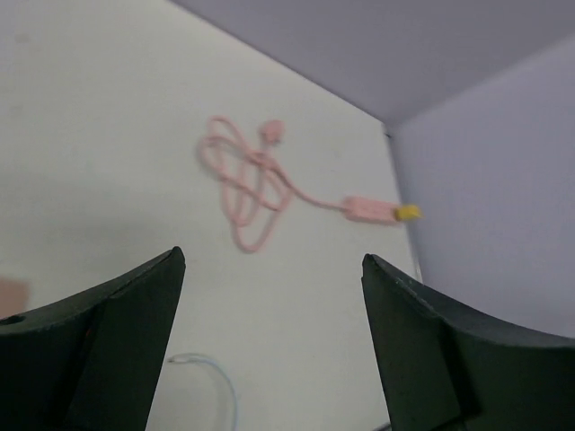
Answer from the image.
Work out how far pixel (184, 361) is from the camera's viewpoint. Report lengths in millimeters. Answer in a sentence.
Pixel (184, 361) lies at roughly 405mm from the camera.
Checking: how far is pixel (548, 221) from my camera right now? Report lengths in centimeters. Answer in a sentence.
Pixel (548, 221) sits 75.3cm from the camera.
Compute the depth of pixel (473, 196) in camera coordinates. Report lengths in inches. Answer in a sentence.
The estimated depth of pixel (473, 196) from the camera is 34.1in.
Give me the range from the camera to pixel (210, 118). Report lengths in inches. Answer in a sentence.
Pixel (210, 118) lies at roughly 21.2in from the camera.
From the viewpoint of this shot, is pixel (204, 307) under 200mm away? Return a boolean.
False
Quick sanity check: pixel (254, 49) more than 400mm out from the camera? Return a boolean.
True
